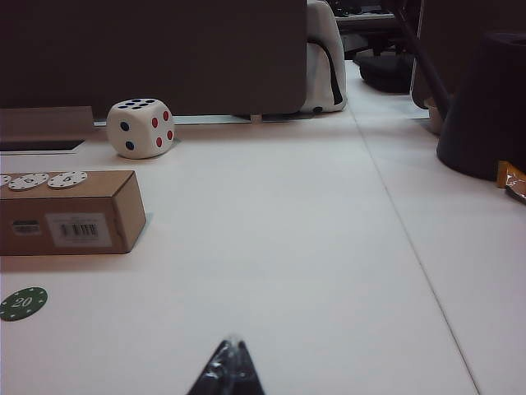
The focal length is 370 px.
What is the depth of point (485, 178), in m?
0.502
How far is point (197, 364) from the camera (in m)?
0.268
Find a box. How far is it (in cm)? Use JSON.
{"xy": [94, 217], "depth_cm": 37.2}
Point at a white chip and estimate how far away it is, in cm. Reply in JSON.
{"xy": [66, 180], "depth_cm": 39.1}
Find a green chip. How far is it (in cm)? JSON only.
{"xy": [28, 300], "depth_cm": 33.4}
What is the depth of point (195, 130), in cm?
74.6
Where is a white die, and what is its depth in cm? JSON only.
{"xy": [140, 123], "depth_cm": 58.8}
